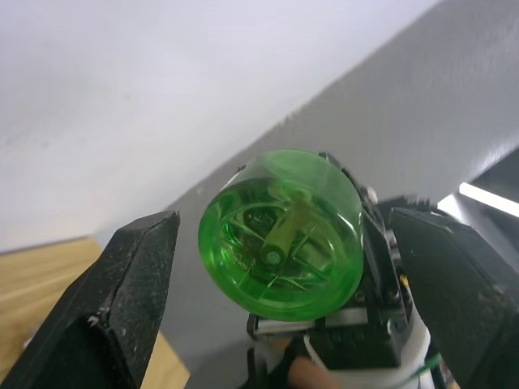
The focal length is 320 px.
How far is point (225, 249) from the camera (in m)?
0.10
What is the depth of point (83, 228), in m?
0.52
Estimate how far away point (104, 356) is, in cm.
6.0
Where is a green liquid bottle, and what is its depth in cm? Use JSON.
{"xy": [280, 232], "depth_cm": 8.8}
